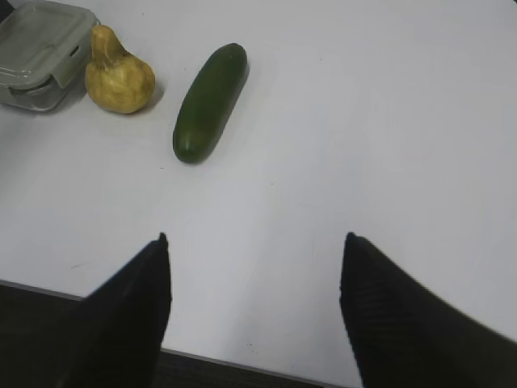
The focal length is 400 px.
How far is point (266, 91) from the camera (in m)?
0.48
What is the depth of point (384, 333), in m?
0.09
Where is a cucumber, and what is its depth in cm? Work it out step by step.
Position in the image: (208, 102)
Opposite edges: (187, 92), (231, 112)
Size in the image = √((231 − 187)² + (112 − 92)²) = 48 px
Actual size ≈ 5.5 cm
Depth = focal length × actual size ÷ size in the image = 400 × 5.5 ÷ 48 = 45.8 cm
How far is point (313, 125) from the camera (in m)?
0.45
